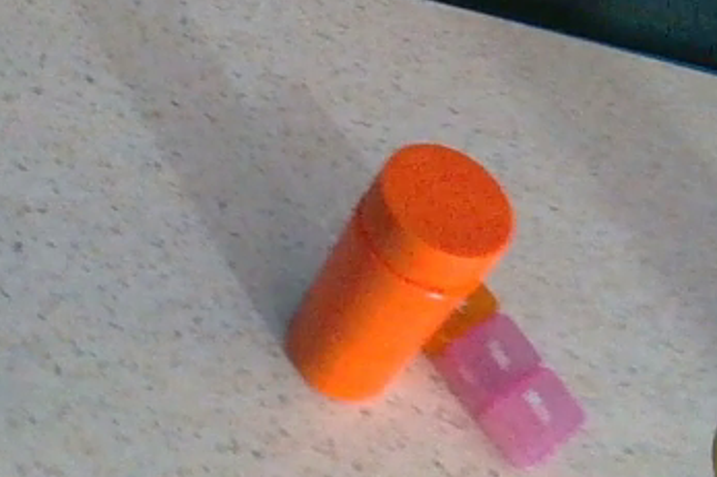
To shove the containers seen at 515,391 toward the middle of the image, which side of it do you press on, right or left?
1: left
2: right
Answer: 2
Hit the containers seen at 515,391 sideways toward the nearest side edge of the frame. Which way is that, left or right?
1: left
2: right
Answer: 2
